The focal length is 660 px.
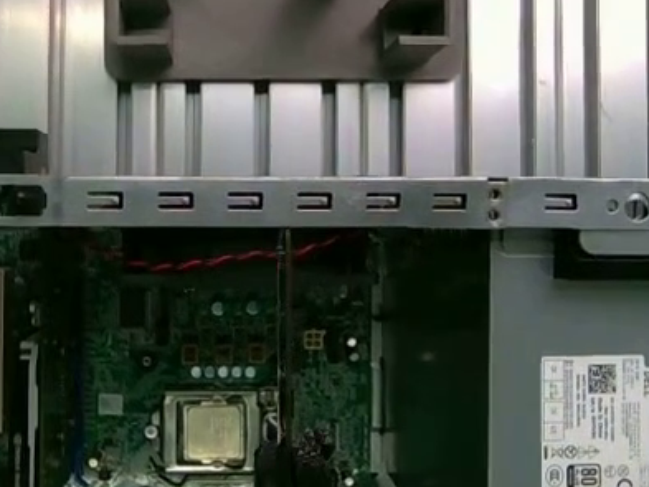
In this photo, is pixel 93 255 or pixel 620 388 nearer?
pixel 620 388

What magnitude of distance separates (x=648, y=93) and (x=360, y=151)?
0.179m

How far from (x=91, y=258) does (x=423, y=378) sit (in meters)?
0.184

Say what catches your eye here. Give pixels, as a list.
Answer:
- memory stick [283,337]

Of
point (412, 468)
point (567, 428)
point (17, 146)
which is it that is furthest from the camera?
point (412, 468)

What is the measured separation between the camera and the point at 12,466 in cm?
27.8

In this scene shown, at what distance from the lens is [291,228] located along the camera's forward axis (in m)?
0.217

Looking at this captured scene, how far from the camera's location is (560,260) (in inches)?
9.20

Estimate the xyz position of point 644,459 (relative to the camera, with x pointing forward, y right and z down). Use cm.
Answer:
(24.5, 11.1, 7.5)

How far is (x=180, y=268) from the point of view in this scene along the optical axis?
0.212m

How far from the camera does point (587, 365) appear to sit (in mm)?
241

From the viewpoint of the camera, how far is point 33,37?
0.351 metres

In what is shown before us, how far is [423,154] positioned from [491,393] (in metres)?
0.186

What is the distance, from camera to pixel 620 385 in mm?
243

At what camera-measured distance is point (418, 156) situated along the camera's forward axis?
0.389m

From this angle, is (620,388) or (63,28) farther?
(63,28)

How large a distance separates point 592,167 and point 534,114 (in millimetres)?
47

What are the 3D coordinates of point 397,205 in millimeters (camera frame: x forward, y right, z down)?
(214, 23, -12)
